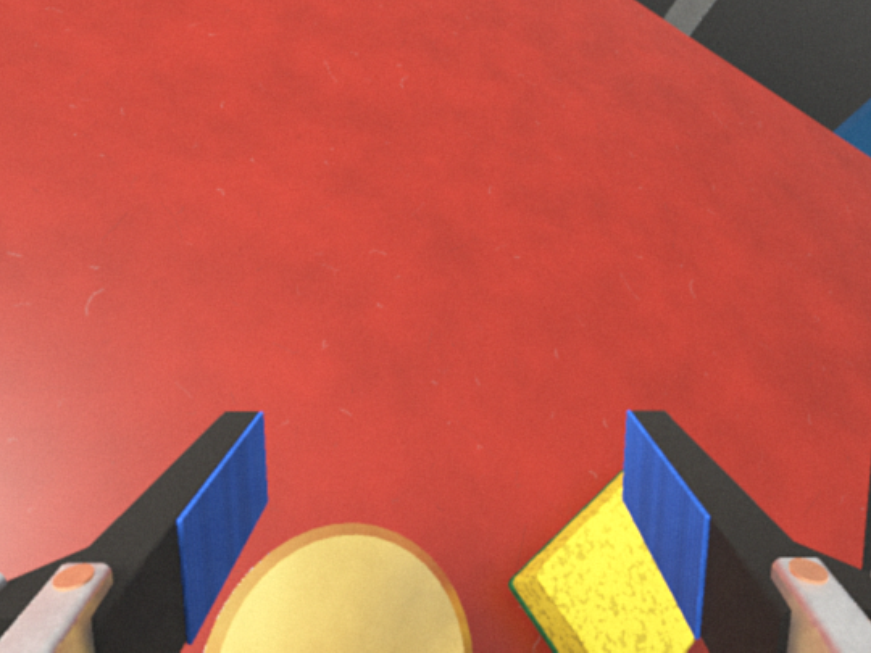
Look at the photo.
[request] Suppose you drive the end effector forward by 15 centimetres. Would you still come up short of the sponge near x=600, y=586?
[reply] no
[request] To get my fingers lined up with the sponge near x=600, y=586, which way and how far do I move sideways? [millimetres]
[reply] About 68 millimetres right.
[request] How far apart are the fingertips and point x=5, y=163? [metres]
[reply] I'd put it at 0.324 metres.
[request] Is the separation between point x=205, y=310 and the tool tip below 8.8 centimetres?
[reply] no
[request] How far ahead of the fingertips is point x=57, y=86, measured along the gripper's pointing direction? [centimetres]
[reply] Something like 25.1 centimetres.
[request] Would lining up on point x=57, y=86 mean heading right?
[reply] no
